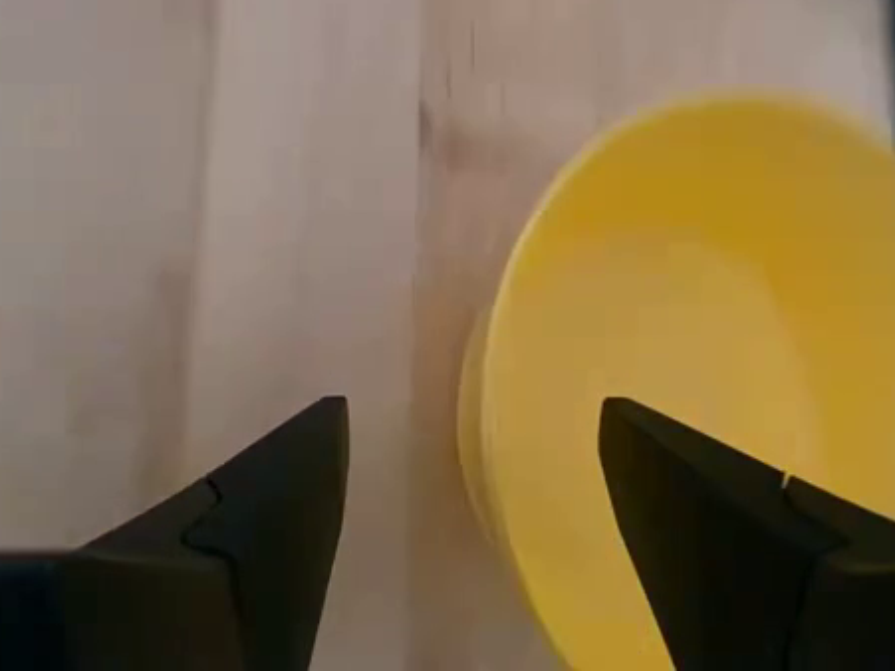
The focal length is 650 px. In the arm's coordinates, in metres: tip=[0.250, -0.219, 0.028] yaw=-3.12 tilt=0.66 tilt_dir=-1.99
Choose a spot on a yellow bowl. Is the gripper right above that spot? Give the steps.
Yellow bowl: at (761, 282)
Going straight down, the gripper lands at: (408, 443)
Offset right in the picture ≈ 0.078 m
Offset up in the picture ≈ 0.036 m
Picture right, in the arm's axes = (cos(yaw), sin(yaw)) = (cos(-3.12), sin(-3.12)) = (-1.000, -0.022)
Picture up, in the arm's axes = (-sin(yaw), cos(yaw)) = (0.022, -1.000)
Move = offset right × picture right + offset up × picture up = 0.078 × (-1.000, -0.022) + 0.036 × (0.022, -1.000) = (-0.077, -0.038) m
Goal = tip + move = (0.250, -0.219) + (-0.077, -0.038) = (0.173, -0.257) m
Length of the move = √((-0.077)² + (-0.038)²) = 0.086 m
Lined up (within 0.02 m)? 0.086 ≥ 0.02, so no
